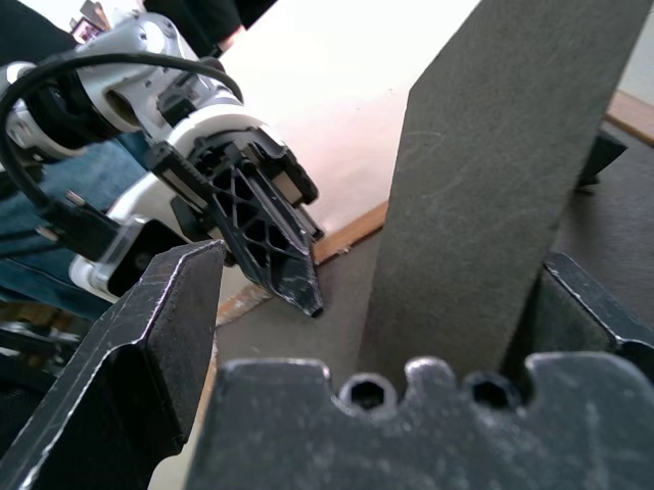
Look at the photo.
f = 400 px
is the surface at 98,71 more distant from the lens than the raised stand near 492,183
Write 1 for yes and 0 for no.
1
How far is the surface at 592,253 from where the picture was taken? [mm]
125mm
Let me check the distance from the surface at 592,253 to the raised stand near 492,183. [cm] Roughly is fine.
7cm
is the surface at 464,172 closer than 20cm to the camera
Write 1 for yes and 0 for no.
1
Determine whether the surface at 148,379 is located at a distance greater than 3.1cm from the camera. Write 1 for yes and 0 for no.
1
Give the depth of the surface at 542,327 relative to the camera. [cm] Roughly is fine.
8cm
